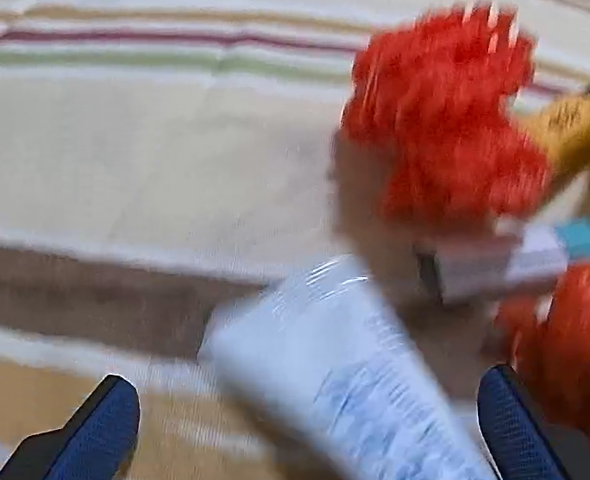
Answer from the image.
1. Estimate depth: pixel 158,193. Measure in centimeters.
Around 16.4cm.
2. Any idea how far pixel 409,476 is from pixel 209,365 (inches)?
Around 2.3in.
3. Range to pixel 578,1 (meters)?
Around 0.272m.
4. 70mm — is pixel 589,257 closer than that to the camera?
No.
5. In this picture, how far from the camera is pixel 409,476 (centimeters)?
Around 9.3cm.
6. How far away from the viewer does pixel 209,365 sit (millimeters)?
Around 130mm.
